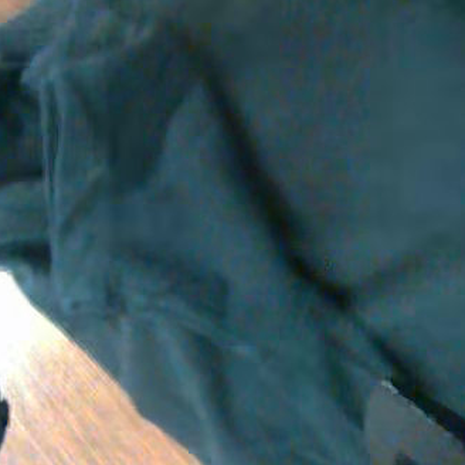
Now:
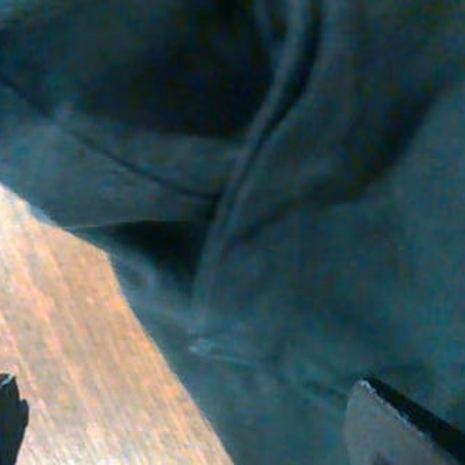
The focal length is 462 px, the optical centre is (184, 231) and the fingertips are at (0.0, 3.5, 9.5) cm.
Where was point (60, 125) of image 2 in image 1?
out of view
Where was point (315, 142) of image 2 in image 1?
[85, 157]
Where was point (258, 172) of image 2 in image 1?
[58, 185]
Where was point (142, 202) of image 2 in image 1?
out of view
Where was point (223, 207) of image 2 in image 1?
[49, 212]
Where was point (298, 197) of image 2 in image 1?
[89, 192]
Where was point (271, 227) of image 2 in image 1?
[86, 216]
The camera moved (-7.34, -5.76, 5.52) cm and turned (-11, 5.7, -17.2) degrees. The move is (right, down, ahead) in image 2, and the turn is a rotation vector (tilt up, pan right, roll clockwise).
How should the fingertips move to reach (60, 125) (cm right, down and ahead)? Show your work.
In image 1: out of view, so can't triangulate
Estimated depth ≈ 10.7 cm
Right of the camera = (x − centre x) × depth ÷ focal length = (60 − 184) × 10.7 ÷ 462 = -2.9 cm
Down from the camera = (y − centre y) × depth ÷ focal length = (125 − 231) × 10.7 ÷ 462 = -2.5 cm
From the fingertips = (right, down, depth) − fingertips = (-2.9, -2.5, 10.7) − (0.0, 3.5, 9.5) = (-2.9, -6.0, 1.2) cm
Between the fingers? no
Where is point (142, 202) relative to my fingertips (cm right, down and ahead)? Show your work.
In image 1: out of view, so can't triangulate
Estimated depth ≈ 11.9 cm
Right of the camera = (x − centre x) × depth ÷ focal length = (142 − 184) × 11.9 ÷ 462 = -1.1 cm
Down from the camera = (y − centre y) × depth ÷ focal length = (202 − 231) × 11.9 ÷ 462 = -0.7 cm
From the fingertips = (right, down, depth) − fingertips = (-1.1, -0.7, 11.9) − (0.0, 3.5, 9.5) = (-1.1, -4.2, 2.4) cm
Between the fingers? no
